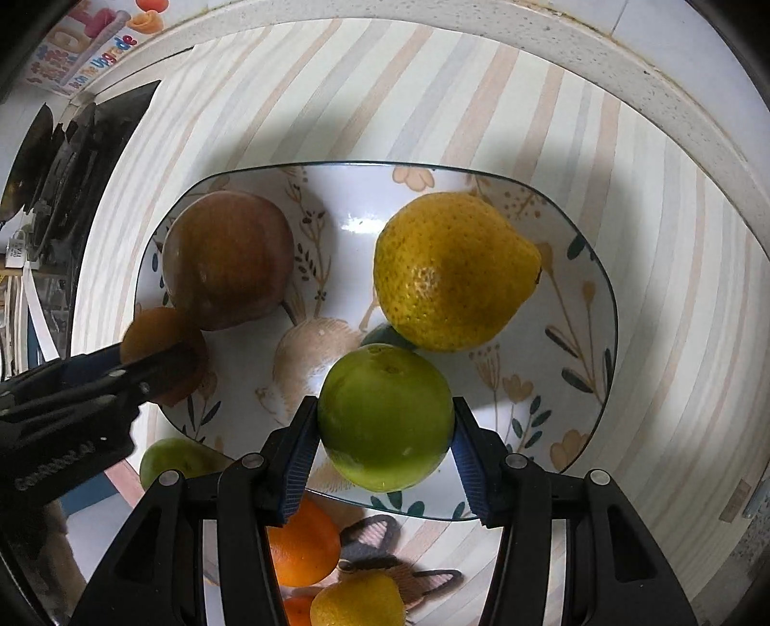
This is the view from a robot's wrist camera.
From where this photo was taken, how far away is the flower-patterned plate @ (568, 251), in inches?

It's about 4.2 in away.

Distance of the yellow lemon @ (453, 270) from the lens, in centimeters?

The yellow lemon @ (453, 270) sits about 8.3 cm away.

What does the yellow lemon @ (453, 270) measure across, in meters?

That'd be about 0.052 m.

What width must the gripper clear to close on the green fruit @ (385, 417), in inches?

Best guess: 1.9 in.

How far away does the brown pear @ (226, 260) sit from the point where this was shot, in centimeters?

Roughly 9.4 cm.

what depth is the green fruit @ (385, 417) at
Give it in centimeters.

That's 8.8 cm.

